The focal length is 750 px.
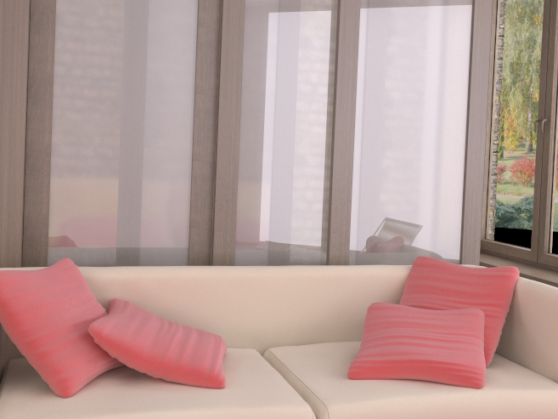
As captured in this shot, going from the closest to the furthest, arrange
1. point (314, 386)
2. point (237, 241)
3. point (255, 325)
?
point (314, 386) < point (255, 325) < point (237, 241)

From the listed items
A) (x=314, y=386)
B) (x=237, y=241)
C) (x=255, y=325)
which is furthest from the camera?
(x=237, y=241)

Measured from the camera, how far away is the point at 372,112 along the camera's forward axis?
353cm

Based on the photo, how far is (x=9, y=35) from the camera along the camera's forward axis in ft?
10.00

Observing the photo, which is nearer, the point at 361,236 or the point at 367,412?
the point at 367,412

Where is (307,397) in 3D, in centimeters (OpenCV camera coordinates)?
(10, 64, 260)

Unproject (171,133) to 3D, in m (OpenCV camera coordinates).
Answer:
(-0.48, -0.34, 3.37)

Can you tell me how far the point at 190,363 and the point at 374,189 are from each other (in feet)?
4.50

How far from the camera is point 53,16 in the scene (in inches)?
125

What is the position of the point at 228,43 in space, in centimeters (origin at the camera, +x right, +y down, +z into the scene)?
(-22, -74, 335)

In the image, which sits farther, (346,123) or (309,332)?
(346,123)

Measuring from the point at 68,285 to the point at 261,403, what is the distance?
2.82 feet

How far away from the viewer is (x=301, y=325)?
10.6 feet

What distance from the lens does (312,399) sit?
8.43 feet

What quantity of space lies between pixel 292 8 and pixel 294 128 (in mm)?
553

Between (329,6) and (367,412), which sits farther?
(329,6)

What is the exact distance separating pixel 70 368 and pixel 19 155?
1029mm

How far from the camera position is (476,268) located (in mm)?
3204

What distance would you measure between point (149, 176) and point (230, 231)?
1.43ft

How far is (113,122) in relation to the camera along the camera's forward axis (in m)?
3.30

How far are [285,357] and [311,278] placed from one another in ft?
1.25

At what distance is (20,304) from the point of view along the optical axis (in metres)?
2.53

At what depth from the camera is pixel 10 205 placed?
3.10 m
